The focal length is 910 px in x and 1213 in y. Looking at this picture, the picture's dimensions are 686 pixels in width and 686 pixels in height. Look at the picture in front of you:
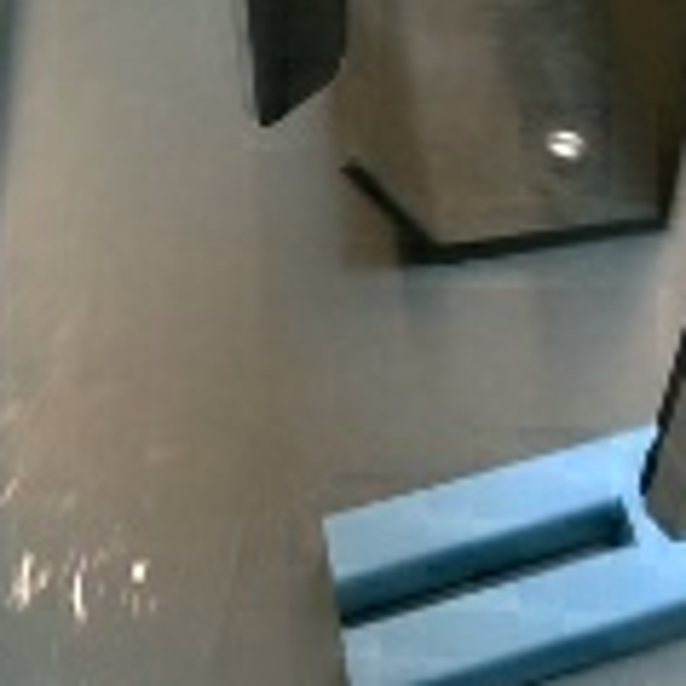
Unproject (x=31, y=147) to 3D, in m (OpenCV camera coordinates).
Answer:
(-0.108, -0.051, 0.328)

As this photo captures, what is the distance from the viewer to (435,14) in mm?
339

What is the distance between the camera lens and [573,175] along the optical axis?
294mm

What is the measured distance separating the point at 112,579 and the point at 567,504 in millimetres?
120

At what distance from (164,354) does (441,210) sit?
0.093 metres

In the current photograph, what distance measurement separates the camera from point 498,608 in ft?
0.694

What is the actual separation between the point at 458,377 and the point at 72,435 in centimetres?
11.3

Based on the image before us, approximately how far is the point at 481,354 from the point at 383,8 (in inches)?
4.49

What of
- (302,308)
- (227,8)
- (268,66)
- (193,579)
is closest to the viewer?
(268,66)

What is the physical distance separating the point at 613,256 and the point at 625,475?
0.075 metres

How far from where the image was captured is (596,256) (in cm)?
28.5

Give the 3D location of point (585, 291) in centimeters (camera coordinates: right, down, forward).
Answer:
(7.6, -1.2, 27.9)

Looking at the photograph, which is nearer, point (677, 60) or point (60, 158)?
point (677, 60)

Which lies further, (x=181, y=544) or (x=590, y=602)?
(x=181, y=544)

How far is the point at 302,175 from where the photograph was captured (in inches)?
12.27

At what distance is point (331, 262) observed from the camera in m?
0.291

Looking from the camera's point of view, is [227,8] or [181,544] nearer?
[181,544]

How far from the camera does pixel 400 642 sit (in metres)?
0.209

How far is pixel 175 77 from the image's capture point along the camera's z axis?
0.342 m

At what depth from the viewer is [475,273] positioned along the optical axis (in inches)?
11.22

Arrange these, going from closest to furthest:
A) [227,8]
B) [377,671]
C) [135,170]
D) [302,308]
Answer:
1. [377,671]
2. [302,308]
3. [135,170]
4. [227,8]

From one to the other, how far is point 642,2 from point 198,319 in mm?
156

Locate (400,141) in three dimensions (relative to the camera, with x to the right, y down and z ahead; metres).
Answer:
(0.019, -0.048, 0.292)
